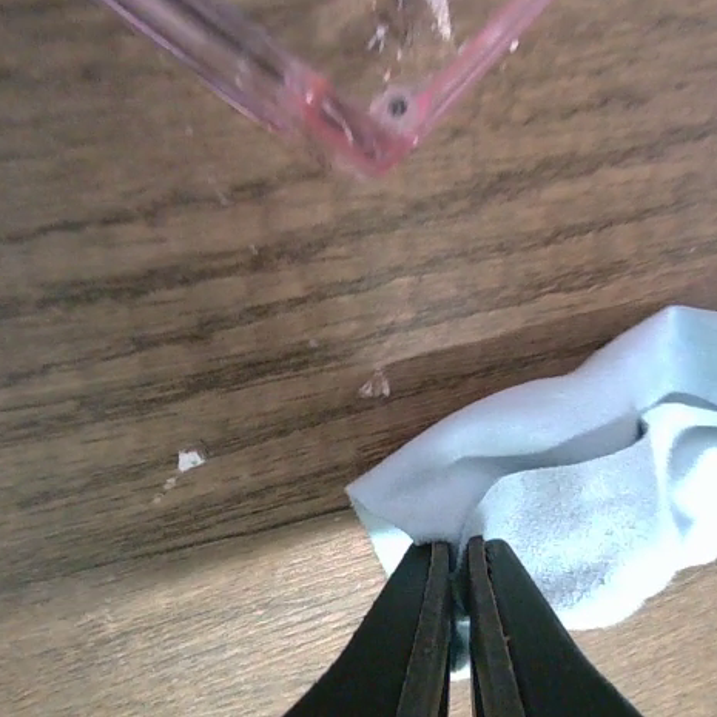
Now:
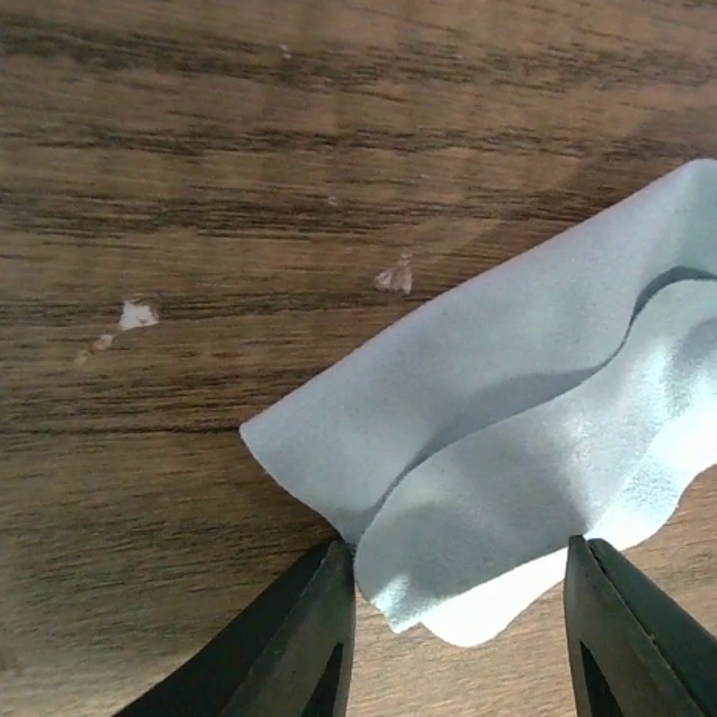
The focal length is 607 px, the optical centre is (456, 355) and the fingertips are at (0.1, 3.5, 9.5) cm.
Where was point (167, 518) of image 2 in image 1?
[242, 603]
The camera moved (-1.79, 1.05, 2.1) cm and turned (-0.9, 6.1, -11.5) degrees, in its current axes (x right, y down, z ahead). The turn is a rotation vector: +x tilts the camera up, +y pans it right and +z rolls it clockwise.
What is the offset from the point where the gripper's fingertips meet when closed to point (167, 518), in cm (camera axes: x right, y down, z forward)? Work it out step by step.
Match in image 1: (242, 603)
Lens distortion: small
Without the rotation = (242, 603) rotated by (0.9, -6.1, 11.5) degrees = (121, 548)
Parallax in x = 121 - 167 = -46 px
Pixels from centre = 121 - 456 = -335 px
Depth = (focal length * move right - pixels from centre * move ahead) / parallax = (607 * (-1.79) - (-335) * 2.1) / (-46) = (-1086.53 - (-703.5)) / (-46) = -383.03 / (-46) = 8.3 cm
Right of the camera = (x - centre x) * depth / focal length = (167 - 456) * 8.3 / 607 = -4.0 cm
Down from the camera = (y - centre y) * depth / focal length = (518 - 355) * 8.3 / 607 = 2.2 cm
From the fingertips = (right, down, depth) - fingertips = (-4.0, 2.2, 8.3) - (0.1, 3.5, 9.5) = (-4.1, -1.3, -1.2) cm
Between the fingers? maybe
